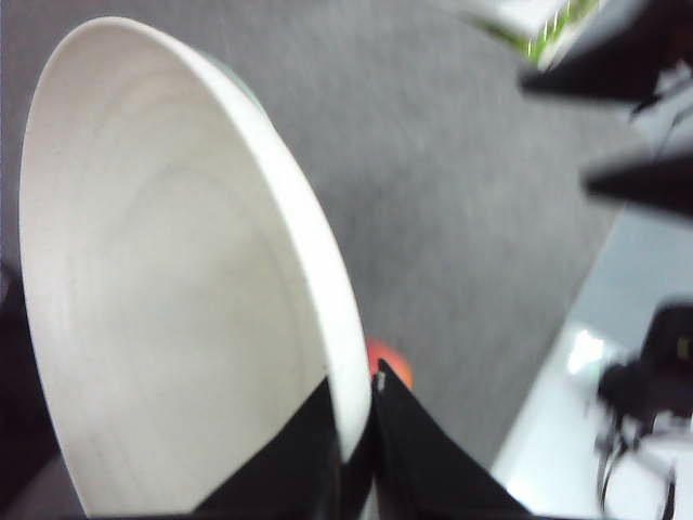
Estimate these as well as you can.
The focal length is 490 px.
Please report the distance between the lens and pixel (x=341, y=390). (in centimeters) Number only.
9.4
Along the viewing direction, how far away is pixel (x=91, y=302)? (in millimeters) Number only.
223
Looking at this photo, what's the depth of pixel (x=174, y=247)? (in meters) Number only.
0.182
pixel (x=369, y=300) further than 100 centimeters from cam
Nope.
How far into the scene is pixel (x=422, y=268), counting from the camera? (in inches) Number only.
20.9
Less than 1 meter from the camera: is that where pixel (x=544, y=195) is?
Yep.
